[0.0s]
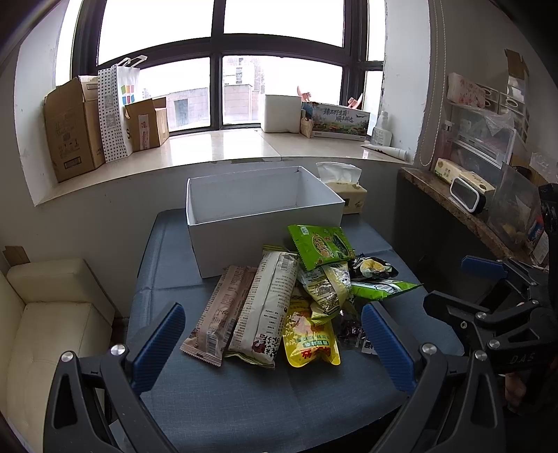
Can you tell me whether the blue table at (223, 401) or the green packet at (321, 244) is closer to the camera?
The blue table.

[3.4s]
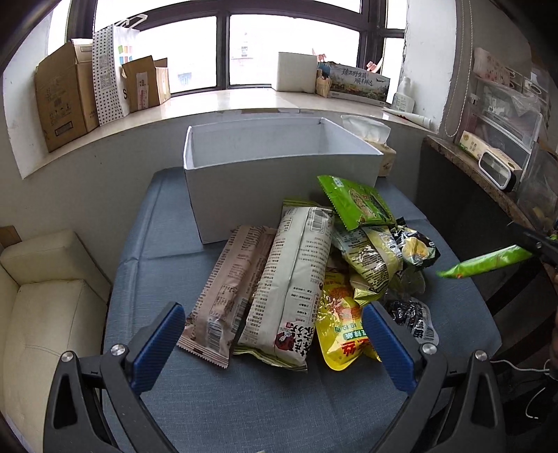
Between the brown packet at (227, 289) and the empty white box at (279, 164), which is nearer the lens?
The brown packet.

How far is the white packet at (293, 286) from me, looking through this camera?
Approximately 19.5 centimeters.

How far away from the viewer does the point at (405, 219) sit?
Approximately 36.2 centimeters.

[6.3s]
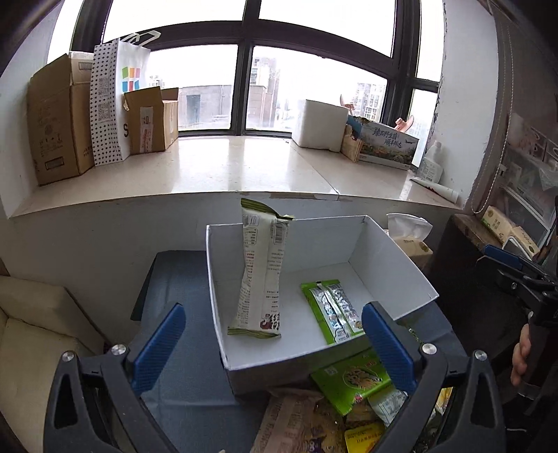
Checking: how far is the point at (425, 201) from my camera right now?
Approximately 49.4 centimeters.

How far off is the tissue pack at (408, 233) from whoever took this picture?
Approximately 38.5 centimeters.

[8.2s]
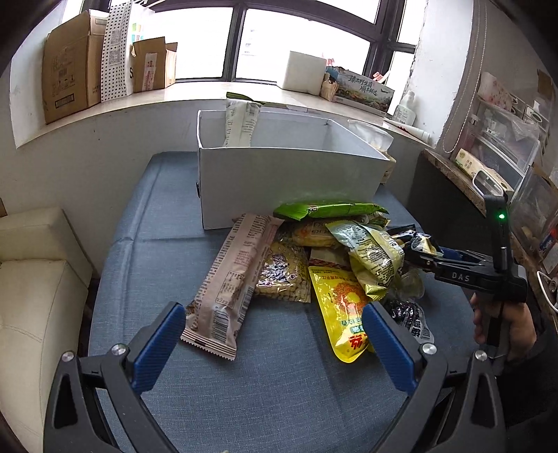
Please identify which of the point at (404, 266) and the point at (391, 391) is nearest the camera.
The point at (391, 391).

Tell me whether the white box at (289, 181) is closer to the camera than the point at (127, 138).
Yes.

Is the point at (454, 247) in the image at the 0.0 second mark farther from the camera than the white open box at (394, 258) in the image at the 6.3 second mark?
Yes.

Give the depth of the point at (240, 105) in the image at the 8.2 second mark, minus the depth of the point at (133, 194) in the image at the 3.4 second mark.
-17.4 centimeters.

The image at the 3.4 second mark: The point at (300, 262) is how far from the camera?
Approximately 20.5 centimeters.

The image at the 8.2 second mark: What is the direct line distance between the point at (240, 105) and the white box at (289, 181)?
Approximately 18.3 centimeters.

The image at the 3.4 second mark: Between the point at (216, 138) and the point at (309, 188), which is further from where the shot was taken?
The point at (216, 138).

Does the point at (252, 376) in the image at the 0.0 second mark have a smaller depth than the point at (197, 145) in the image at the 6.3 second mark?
Yes.

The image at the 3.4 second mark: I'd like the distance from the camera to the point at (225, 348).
Approximately 17.9 centimeters.

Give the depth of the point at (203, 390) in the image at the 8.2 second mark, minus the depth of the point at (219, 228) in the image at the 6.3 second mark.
-15.2 centimeters.

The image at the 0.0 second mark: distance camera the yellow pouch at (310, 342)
Approximately 26.7 centimeters.

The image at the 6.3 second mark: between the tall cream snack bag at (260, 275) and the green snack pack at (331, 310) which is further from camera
The green snack pack.

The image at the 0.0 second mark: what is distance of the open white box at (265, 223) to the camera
Approximately 35.5 centimeters.

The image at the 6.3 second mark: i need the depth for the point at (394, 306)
Approximately 31.4 centimeters.

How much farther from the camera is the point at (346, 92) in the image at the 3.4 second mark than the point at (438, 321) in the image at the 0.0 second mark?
36.7 centimeters.

